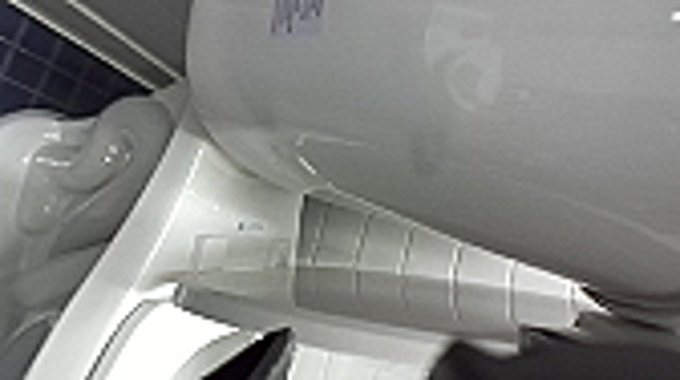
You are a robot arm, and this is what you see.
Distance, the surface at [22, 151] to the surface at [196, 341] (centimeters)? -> The actual distance between the surface at [22, 151] and the surface at [196, 341] is close to 38.2cm.
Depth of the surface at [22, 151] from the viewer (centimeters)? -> The depth of the surface at [22, 151] is 49.7cm.
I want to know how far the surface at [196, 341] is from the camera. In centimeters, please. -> In this image, the depth of the surface at [196, 341] is roughly 36.4cm.
